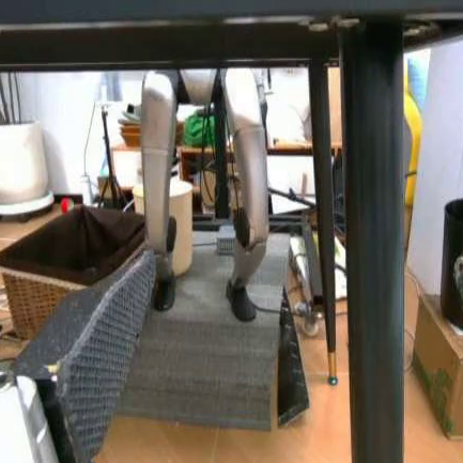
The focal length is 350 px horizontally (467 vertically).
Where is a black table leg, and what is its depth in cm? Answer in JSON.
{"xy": [371, 56], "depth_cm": 22.9}
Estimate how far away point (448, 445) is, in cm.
89.9
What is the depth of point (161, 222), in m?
1.003
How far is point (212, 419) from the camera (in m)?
0.964
